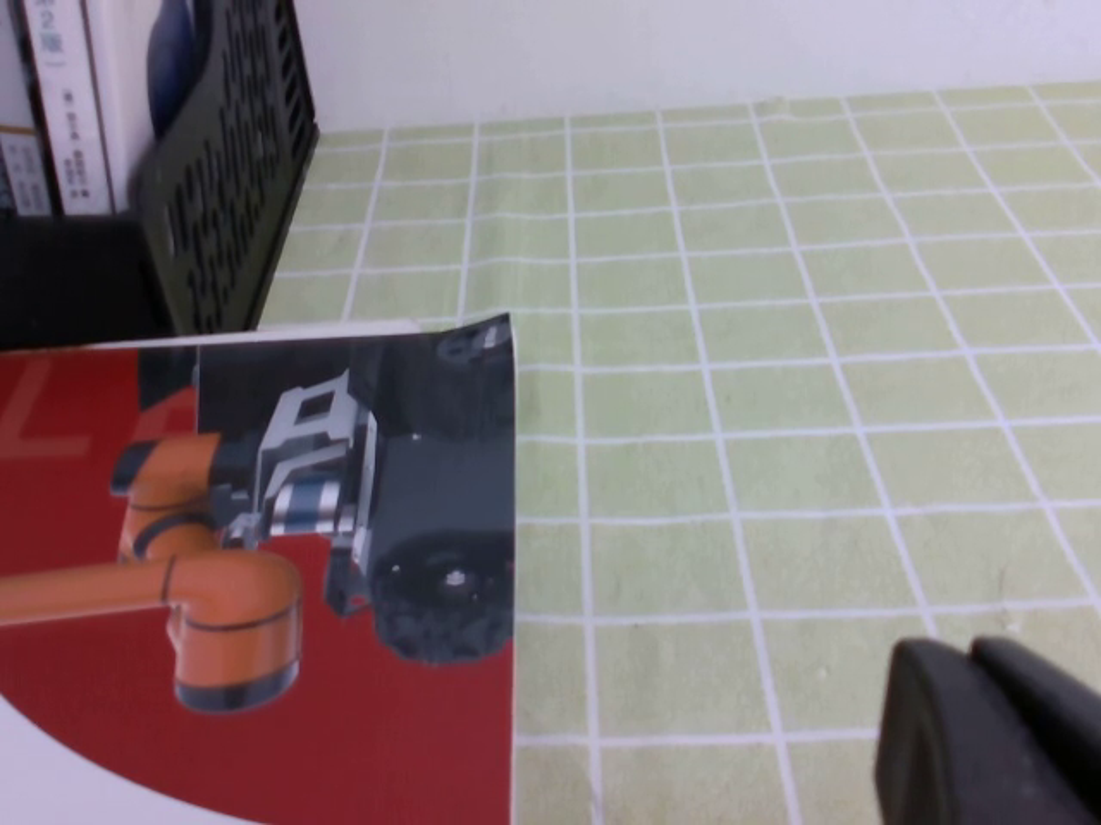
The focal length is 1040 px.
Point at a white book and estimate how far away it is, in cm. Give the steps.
Pixel: (66, 30)
Edge pixels: (43, 111), (97, 101)
Size in pixels = sqrt((97 - 43)^2 + (111 - 101)^2) = 55 px
Actual size: about 1.5 cm
Depth = focal length * actual size / size in pixels = 1040 * 1.5 / 55 = 28.4 cm
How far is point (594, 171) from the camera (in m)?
0.50
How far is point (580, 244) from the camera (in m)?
0.45
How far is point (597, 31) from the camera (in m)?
0.52
